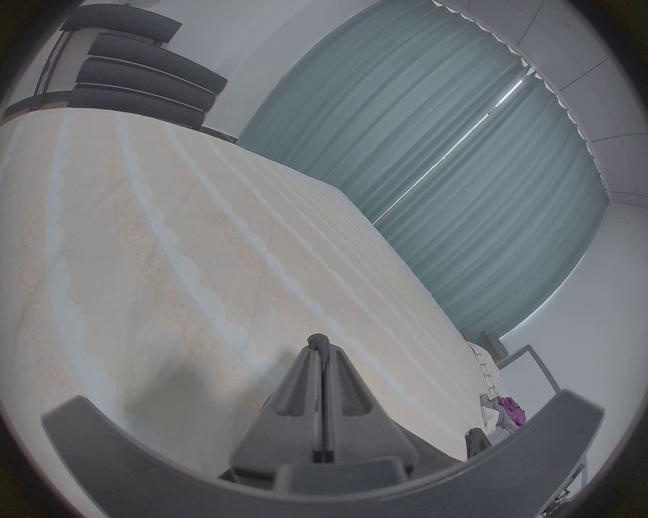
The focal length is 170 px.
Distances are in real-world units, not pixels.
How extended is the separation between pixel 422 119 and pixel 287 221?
60.02 inches

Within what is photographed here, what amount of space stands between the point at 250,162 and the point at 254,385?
0.367m

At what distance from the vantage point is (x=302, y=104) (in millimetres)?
1282

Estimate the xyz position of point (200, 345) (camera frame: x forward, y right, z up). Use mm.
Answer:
(76, -66, -46)

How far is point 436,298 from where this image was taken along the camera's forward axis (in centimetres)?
134.8

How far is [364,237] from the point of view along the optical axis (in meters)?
0.565

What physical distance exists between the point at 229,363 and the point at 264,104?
2.170m

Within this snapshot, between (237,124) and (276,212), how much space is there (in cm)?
192.6

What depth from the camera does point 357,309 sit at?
21.8 cm

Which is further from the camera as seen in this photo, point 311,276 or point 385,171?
point 385,171

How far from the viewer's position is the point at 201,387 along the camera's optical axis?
0.062 metres

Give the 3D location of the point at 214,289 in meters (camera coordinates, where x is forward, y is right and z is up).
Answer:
(0.104, -0.073, -0.020)

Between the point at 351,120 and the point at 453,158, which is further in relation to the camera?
the point at 351,120

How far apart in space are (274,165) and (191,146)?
0.254 m

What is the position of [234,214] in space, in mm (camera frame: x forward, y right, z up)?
(169, -94, 47)

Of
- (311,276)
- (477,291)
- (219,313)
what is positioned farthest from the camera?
(477,291)

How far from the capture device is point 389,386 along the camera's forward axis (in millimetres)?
154

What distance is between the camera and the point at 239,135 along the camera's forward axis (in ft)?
5.036

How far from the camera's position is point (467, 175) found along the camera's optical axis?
1.010m

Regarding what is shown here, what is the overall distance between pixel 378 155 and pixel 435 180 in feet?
1.582

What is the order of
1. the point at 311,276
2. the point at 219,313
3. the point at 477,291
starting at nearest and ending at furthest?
1. the point at 219,313
2. the point at 311,276
3. the point at 477,291

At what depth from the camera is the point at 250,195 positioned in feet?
0.724

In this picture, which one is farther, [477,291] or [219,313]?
[477,291]
